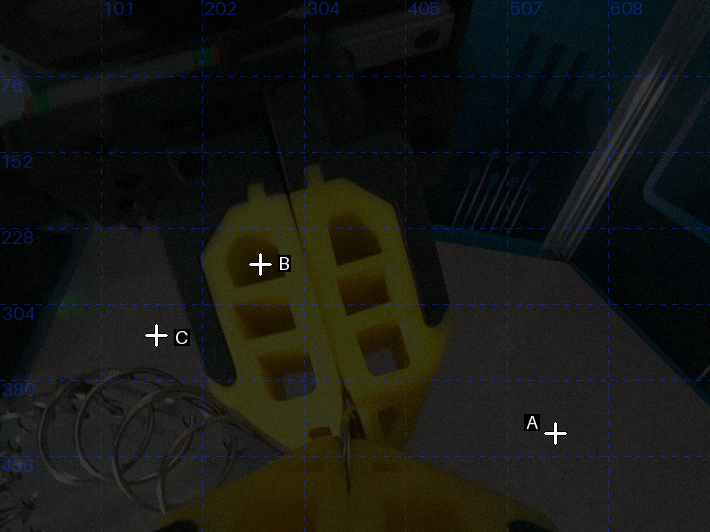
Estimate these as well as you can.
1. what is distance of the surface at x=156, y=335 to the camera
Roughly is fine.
42 centimetres
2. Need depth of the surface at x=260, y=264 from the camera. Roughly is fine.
11 centimetres
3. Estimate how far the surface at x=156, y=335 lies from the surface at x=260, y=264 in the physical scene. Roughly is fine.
35 centimetres
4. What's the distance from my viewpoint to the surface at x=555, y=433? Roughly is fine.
47 centimetres
